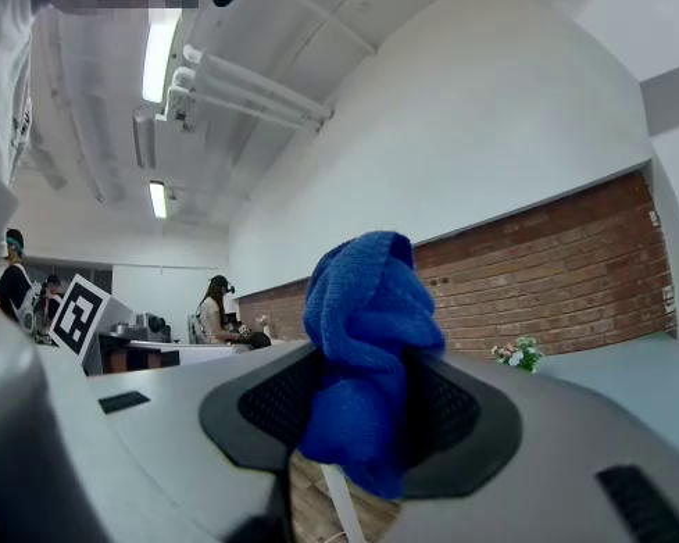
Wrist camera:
Prompt: Can you tell how far the spot at [260, 249] is from the camera?
Response: Roughly 2.91 meters.

Prompt: does the spot at [299, 189] sit further than 3.1 meters away from the lens
(yes/no)
Response: no

Prompt: In three-dimensional space, how far apart are the spot at [299, 189] and the spot at [260, 249]?
Response: They're about 1.25 meters apart.

